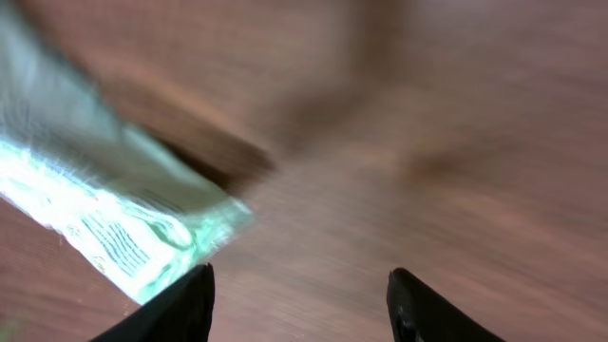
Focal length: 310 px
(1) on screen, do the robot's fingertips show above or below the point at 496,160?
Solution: The robot's fingertips appear below the point at 496,160 in the picture.
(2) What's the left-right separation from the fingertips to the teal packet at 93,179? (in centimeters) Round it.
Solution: Roughly 10 centimeters left for the teal packet at 93,179.
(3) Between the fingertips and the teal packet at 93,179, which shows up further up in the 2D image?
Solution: In the 2D image, the teal packet at 93,179 appears further up.
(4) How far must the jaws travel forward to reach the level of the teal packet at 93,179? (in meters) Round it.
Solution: Around 0.06 meters forward.
